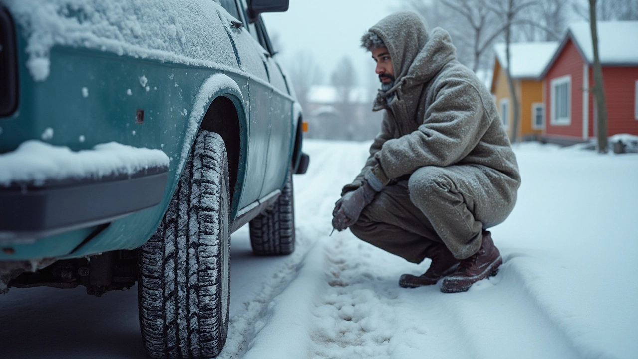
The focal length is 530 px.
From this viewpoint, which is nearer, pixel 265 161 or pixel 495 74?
pixel 265 161

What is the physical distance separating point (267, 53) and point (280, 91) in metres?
0.26

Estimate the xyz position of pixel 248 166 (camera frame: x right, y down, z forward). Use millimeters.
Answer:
(-323, -58, 2434)

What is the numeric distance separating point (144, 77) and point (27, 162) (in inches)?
18.8

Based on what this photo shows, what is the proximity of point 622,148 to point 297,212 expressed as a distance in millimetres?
10944

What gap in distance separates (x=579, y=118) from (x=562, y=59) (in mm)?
3209

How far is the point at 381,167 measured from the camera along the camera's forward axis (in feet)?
10.1

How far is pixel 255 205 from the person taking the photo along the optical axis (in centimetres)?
287

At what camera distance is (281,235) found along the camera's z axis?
399cm

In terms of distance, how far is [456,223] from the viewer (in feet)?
9.39

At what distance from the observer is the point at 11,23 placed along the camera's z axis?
107cm

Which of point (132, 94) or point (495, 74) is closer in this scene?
point (132, 94)

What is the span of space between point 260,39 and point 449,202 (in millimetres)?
1977

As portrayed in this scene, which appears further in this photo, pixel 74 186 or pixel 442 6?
pixel 442 6

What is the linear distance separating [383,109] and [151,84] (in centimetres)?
233

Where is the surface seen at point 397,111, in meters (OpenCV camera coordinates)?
(0.50, -0.43, 3.39)

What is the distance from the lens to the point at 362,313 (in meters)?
2.73

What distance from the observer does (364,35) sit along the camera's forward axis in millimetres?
3449

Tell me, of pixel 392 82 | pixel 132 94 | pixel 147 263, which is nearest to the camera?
pixel 132 94

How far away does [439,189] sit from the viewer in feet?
9.21

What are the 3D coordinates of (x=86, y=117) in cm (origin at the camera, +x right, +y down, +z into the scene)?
(-54, -14, 123)

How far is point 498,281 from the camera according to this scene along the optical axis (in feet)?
9.82

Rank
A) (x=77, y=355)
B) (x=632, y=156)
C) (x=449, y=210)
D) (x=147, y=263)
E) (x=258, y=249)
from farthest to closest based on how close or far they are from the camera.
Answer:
(x=632, y=156) > (x=258, y=249) > (x=449, y=210) > (x=77, y=355) > (x=147, y=263)
